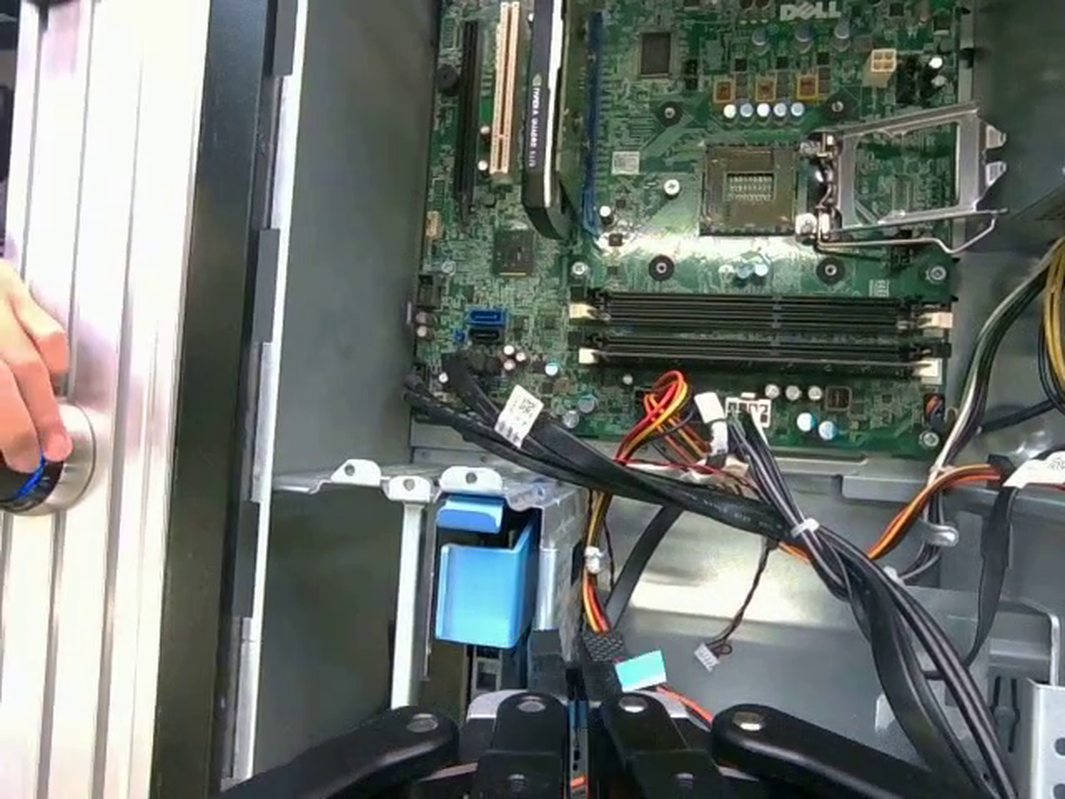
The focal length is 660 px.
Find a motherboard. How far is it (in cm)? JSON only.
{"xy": [734, 215], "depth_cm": 30.2}
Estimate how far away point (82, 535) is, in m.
0.397
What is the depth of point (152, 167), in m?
0.396
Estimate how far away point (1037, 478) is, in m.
0.206
